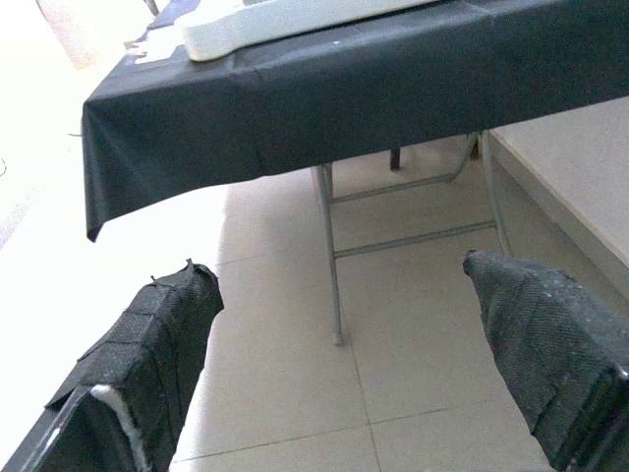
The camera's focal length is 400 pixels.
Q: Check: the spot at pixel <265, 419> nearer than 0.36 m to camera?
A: Nope.
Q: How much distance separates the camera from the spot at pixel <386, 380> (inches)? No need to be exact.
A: Roughly 35 in.
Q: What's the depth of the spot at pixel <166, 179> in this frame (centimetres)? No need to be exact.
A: Roughly 40 cm from the viewpoint.
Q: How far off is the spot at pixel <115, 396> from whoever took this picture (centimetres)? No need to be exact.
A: Looks like 6 cm.
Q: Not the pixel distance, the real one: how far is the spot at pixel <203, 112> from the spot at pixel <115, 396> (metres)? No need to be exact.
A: About 0.35 m, straight-line.
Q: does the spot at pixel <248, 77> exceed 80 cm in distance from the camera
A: Nope.
